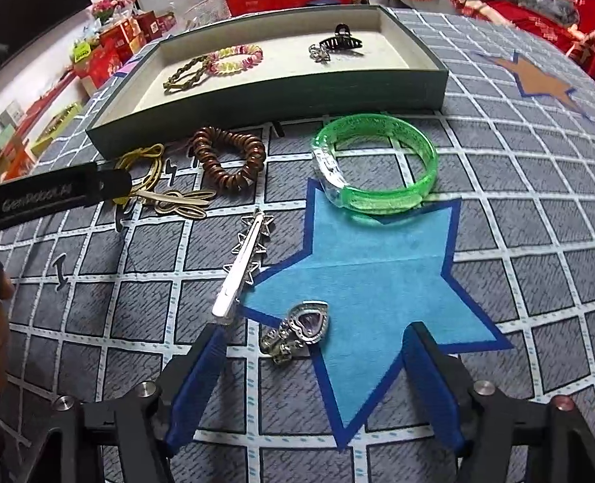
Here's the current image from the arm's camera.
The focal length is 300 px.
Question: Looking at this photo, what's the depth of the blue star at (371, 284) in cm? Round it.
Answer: 13 centimetres

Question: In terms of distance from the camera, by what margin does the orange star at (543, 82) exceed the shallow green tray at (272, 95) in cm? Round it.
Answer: 4 centimetres

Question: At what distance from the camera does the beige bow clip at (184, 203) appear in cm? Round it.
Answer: 18 centimetres

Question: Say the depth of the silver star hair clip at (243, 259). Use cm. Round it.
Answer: 14 centimetres

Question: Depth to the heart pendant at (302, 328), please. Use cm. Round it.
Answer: 12 centimetres

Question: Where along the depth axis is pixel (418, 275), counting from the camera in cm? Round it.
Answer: 13 centimetres

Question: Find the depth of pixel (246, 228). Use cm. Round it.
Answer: 16 centimetres

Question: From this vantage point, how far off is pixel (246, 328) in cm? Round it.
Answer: 13 centimetres

